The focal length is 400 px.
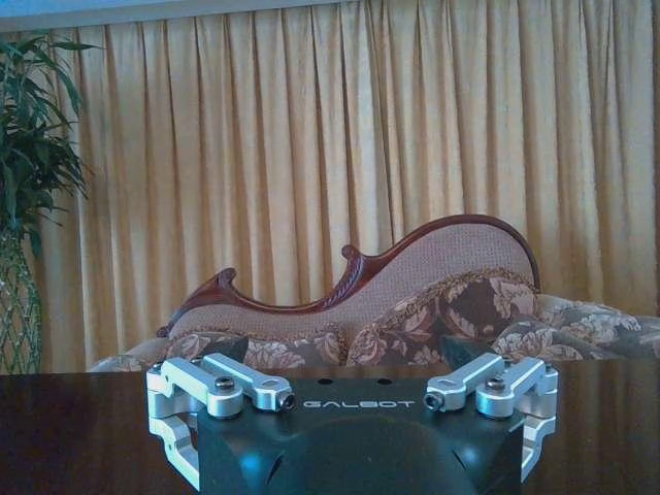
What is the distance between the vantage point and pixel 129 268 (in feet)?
7.94

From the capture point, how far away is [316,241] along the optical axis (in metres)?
2.35

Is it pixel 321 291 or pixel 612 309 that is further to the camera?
pixel 321 291

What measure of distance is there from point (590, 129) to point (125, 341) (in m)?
2.93

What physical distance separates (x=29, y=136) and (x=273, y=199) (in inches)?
46.44

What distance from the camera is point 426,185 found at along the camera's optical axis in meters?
2.34

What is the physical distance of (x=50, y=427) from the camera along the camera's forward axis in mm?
494

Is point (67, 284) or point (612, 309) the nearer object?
point (612, 309)

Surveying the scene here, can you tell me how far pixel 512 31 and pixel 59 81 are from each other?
8.534 ft

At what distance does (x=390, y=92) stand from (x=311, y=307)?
1321 mm

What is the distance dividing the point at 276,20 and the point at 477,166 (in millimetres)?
1432

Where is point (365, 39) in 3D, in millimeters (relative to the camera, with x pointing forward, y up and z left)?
(2260, 1186, -223)

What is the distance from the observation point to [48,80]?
89.93 inches

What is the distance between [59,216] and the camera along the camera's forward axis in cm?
239.9

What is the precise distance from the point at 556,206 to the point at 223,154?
1.92m

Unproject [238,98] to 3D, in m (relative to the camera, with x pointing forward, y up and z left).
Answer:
(2.350, 0.887, 0.509)

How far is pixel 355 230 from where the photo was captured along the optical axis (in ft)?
7.55

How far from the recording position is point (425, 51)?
2.30 metres

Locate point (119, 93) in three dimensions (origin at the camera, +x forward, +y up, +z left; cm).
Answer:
(239.8, 94.1, 123.9)

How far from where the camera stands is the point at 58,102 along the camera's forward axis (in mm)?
2300
